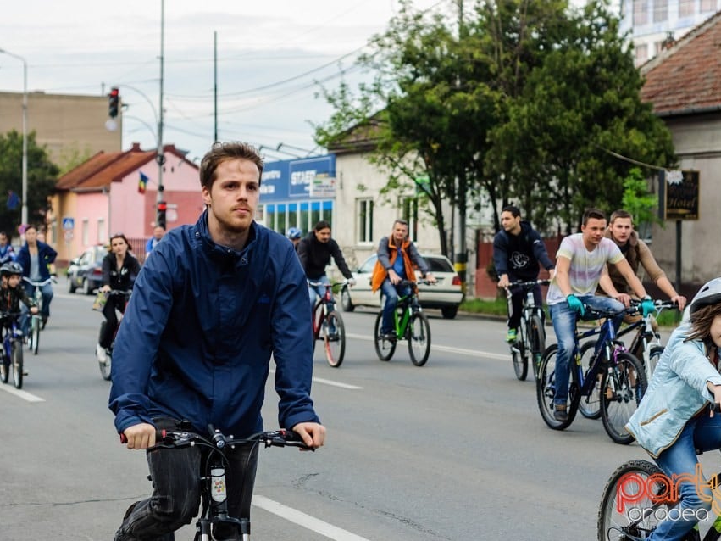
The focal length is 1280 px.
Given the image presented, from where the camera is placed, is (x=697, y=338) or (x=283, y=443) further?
(x=697, y=338)

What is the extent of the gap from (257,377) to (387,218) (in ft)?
128

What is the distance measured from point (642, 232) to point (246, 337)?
28033 millimetres

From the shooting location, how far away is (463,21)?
31.9 m

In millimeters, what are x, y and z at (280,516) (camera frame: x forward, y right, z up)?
(7153, -450, -1376)

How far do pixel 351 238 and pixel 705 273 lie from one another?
1805 cm

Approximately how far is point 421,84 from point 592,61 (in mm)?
4514

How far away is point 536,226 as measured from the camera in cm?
2984

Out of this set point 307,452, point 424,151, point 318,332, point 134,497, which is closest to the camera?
point 134,497

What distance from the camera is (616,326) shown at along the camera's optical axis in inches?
385

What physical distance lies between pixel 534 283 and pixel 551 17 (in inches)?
731

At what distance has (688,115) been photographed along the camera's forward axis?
29.9 metres

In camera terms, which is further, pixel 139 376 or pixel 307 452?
pixel 307 452

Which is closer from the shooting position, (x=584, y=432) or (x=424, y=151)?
(x=584, y=432)

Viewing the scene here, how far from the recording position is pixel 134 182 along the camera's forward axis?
74527 mm

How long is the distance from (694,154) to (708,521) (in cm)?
2575

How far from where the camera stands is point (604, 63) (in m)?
29.6

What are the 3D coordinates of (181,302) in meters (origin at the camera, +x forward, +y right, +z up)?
(4.18, -0.58, -0.10)

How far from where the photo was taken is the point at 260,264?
13.8 ft

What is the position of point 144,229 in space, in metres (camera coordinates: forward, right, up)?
(75.16, -12.70, 2.42)

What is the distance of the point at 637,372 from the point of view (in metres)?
9.28

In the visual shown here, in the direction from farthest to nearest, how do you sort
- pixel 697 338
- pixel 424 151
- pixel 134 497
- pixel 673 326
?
pixel 424 151 > pixel 673 326 > pixel 134 497 > pixel 697 338

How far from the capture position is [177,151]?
255 feet
